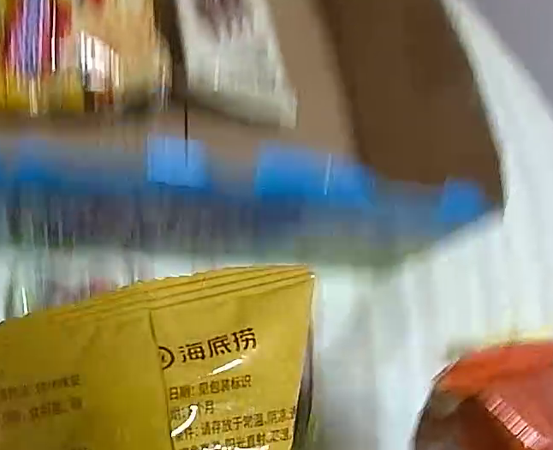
Roughly how far is pixel (348, 98) from pixel (536, 266) in the actual scene? 28.5 cm.
Roughly how far is pixel (348, 401) from pixel (352, 371) in the actual scene? 2.4 cm.
Roughly how far is pixel (208, 374) from pixel (211, 310) in the actual scene? 1.1 cm.
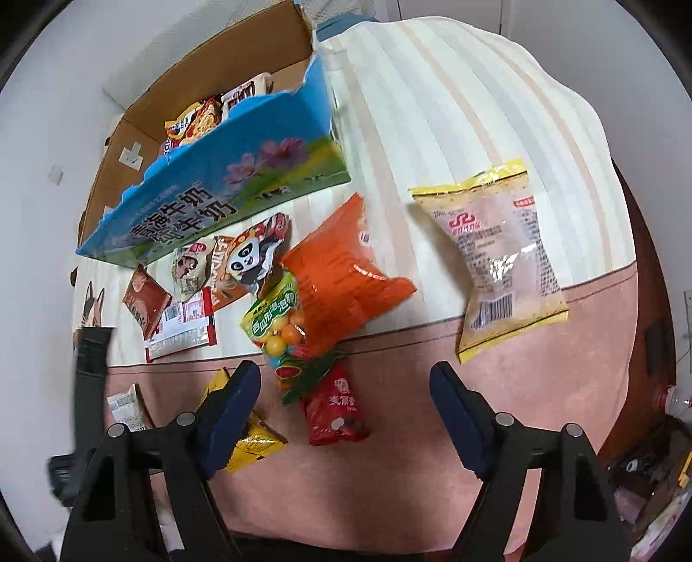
Roughly how far is pixel (356, 319) from pixel (450, 283) in the actual scene? 7.7 cm.
Roughly how far is pixel (464, 440) from pixel (284, 430) in the actual scene? 20.1 cm.
Roughly how far is pixel (530, 177) from pixel (249, 217) in the actual scene? 28.3 cm.
